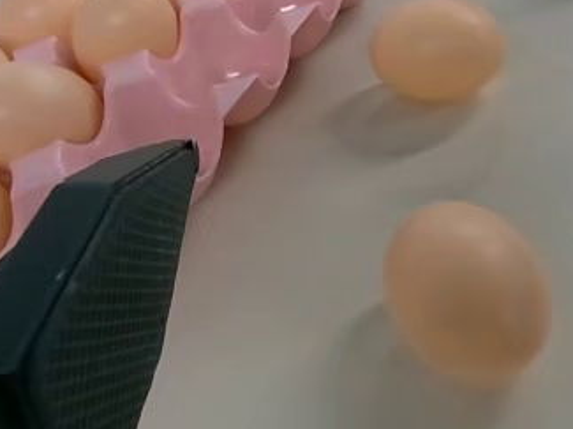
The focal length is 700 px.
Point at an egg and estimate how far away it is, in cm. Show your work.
Position in the image: (466, 283)
Endpoints: (400, 225), (533, 359)
Size in pixels = √((533 - 400)² + (359 - 225)²) = 189 px
Actual size ≈ 4.4 cm
Distance from the camera = focal length · actual size / size in pixels = 700 · 4.4 / 189 = 16.3 cm
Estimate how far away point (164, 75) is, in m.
0.234
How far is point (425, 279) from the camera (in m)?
0.160
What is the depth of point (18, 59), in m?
0.243
